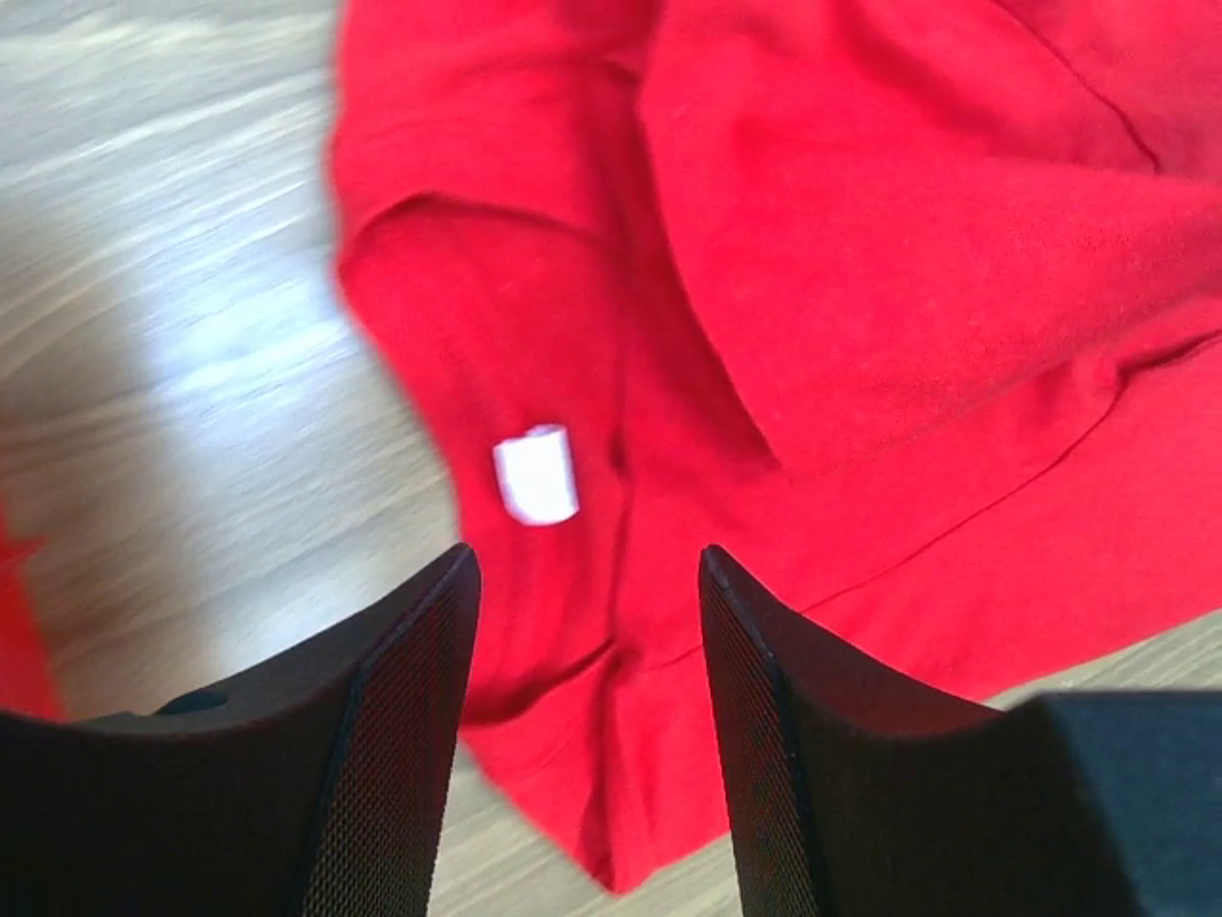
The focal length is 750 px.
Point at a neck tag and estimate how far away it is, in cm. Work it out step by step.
Location: (537, 476)
Endpoints: (528, 433), (543, 523)
Span in the image = sqrt((543 - 528)**2 + (523 - 433)**2) = 91 px
True span ~ 2.6 cm
Distance = focal length * true span / span in the image = 750 * 2.6 / 91 = 21.4 cm
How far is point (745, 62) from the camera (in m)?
0.194
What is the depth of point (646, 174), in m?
0.202
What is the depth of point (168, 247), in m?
0.186
